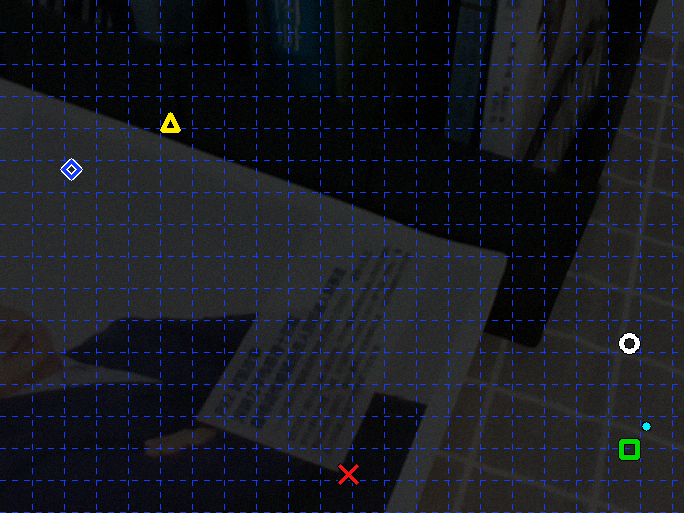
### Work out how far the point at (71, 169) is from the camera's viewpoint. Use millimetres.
398 mm.

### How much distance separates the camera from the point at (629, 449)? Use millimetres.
390 mm.

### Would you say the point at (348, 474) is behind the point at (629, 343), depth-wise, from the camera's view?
No.

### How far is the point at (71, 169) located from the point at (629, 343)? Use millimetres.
247 mm.

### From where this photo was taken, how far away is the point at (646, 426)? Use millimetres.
399 mm.

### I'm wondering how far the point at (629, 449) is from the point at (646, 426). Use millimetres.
15 mm.

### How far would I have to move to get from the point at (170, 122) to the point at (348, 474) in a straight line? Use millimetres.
171 mm.

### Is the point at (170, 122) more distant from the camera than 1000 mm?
No.

